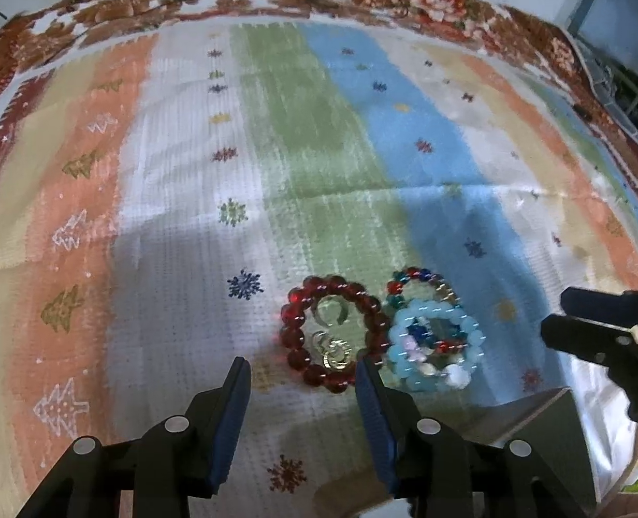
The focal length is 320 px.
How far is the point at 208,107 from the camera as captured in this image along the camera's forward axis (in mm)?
282

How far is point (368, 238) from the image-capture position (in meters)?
0.233

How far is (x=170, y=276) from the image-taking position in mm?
191

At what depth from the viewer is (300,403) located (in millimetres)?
169

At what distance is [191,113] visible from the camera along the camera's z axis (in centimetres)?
27.4

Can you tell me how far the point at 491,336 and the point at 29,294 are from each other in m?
0.350

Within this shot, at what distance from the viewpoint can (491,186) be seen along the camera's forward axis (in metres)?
0.294

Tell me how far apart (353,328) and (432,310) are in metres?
0.055

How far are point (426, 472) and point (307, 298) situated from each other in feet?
0.485

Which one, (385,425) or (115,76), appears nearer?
(385,425)

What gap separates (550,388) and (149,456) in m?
0.272

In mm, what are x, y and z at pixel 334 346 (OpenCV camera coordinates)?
(10, 53, 190)

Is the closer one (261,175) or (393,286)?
(393,286)

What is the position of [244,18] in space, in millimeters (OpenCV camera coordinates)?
(-120, -425, 429)

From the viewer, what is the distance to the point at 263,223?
0.223 metres

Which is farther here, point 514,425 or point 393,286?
point 393,286

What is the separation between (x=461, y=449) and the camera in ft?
0.211
